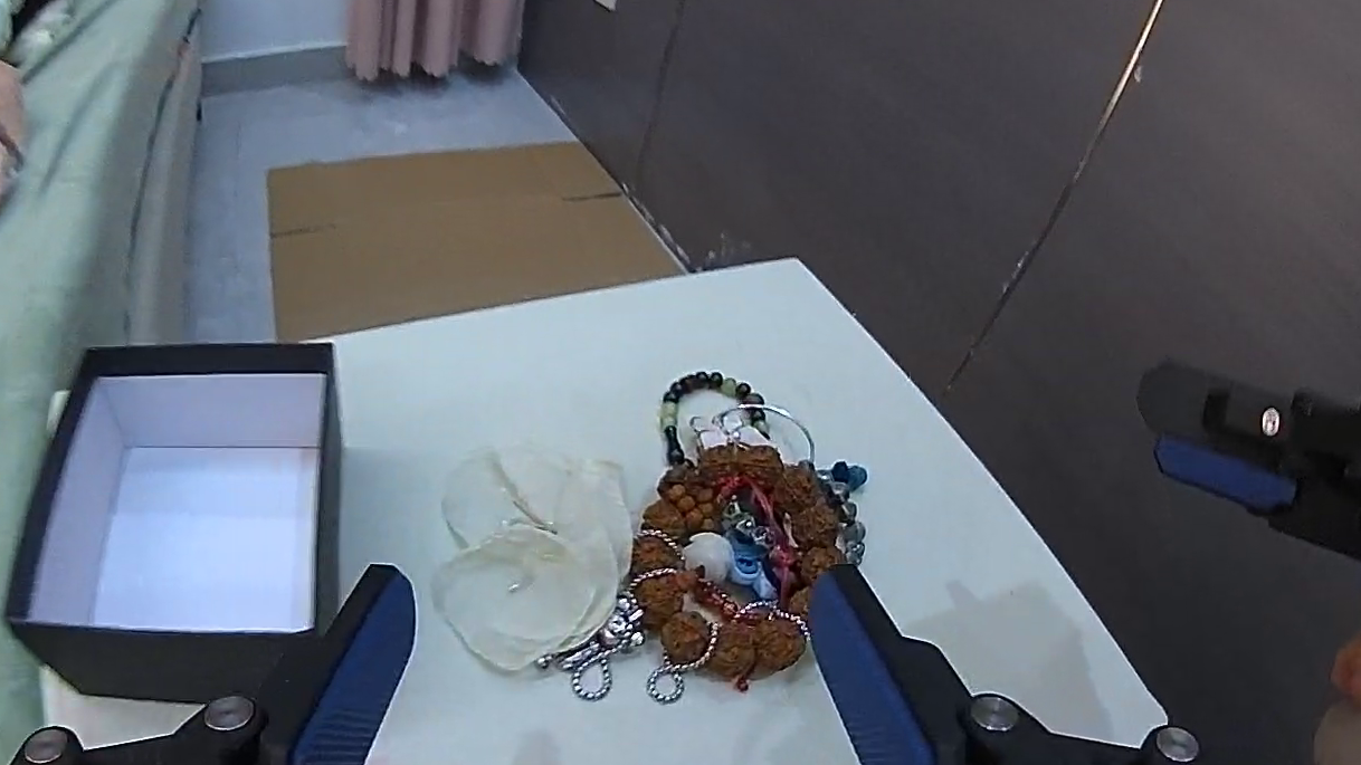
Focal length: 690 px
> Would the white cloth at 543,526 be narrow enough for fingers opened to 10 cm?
Yep
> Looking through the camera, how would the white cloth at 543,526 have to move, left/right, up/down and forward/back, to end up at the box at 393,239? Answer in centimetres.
33.6 cm to the left, 31.2 cm up, 84.4 cm forward
